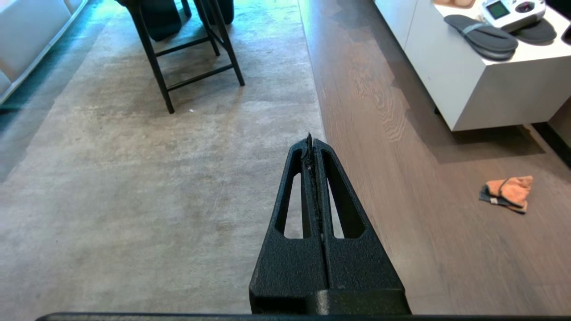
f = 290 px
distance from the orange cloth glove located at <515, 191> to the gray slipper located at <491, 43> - 51.9 cm
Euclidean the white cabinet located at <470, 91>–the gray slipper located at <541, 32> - 27.4 cm
